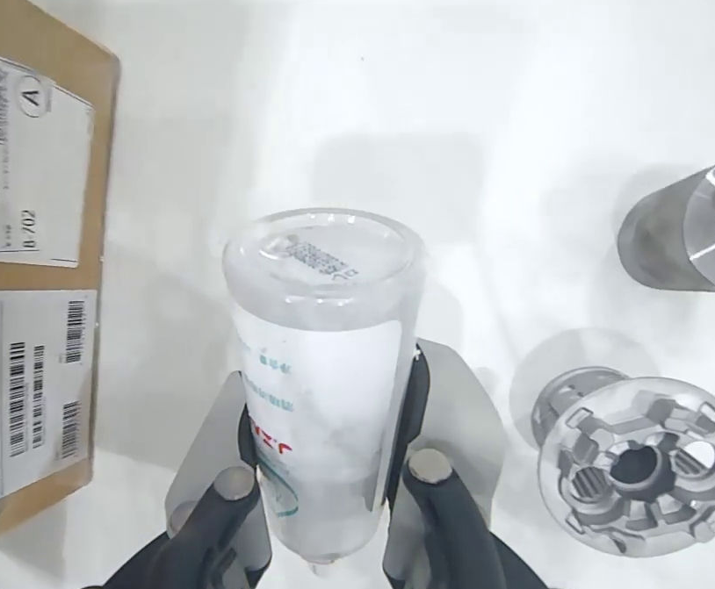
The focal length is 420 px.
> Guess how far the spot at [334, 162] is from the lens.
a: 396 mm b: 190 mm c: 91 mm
b
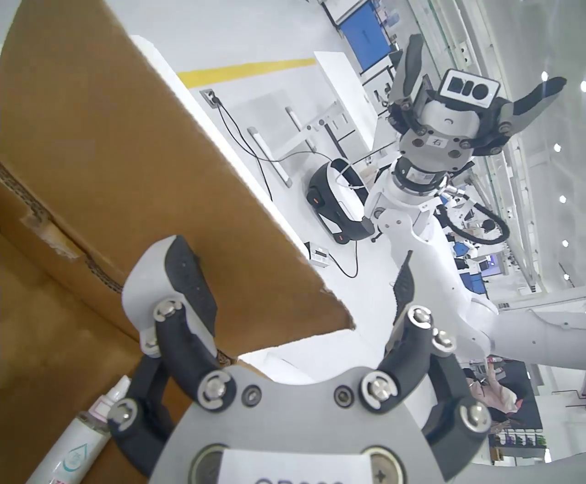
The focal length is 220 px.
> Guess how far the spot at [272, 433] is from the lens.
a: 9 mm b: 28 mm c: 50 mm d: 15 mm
c
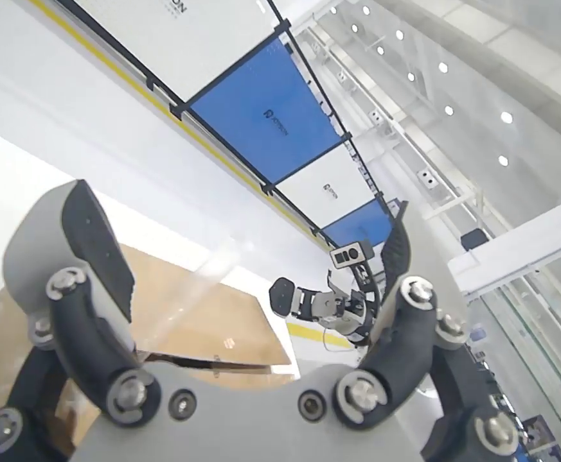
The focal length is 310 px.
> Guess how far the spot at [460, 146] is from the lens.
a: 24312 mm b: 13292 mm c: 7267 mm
c
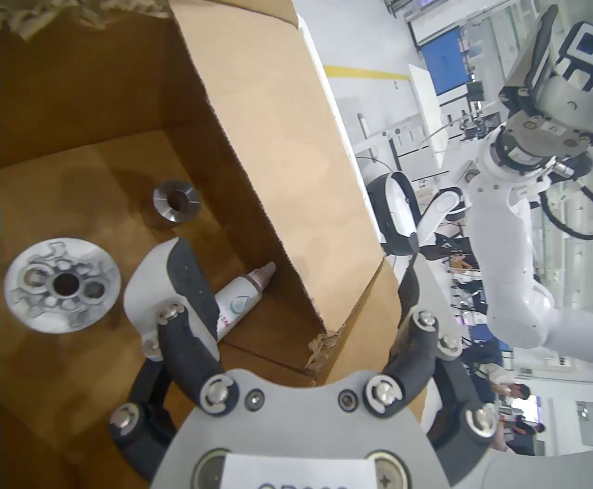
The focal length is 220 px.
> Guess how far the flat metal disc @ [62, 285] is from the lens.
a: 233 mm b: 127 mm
b
